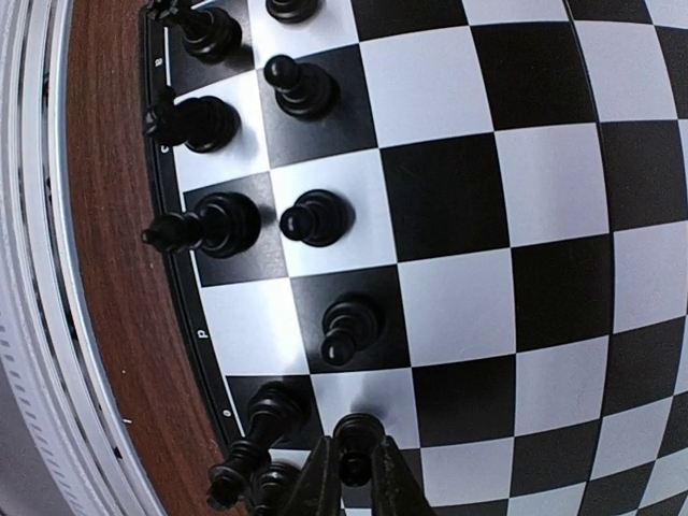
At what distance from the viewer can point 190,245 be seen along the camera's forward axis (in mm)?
84

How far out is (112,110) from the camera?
12.6cm

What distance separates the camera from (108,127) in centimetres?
12.8

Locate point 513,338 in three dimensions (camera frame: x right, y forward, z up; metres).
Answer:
(0.047, 0.097, -0.024)

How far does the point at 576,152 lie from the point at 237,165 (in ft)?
0.32

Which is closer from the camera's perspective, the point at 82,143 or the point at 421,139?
the point at 421,139

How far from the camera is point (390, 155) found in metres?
0.09

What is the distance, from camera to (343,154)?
0.10m

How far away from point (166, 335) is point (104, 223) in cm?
5.7

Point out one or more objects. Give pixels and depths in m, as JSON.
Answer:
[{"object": "black pawn", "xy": [359, 432], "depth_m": 0.096}]

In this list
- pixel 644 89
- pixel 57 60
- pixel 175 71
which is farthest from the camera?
pixel 57 60

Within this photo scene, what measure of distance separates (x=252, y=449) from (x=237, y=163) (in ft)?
0.27

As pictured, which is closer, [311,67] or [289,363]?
[311,67]

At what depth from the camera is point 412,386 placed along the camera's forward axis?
0.10m

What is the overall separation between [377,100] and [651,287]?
0.10 m

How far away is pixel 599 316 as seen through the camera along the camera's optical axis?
91mm

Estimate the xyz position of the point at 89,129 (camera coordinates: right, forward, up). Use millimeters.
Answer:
(-118, 130, 57)

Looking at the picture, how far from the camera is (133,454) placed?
16.1cm
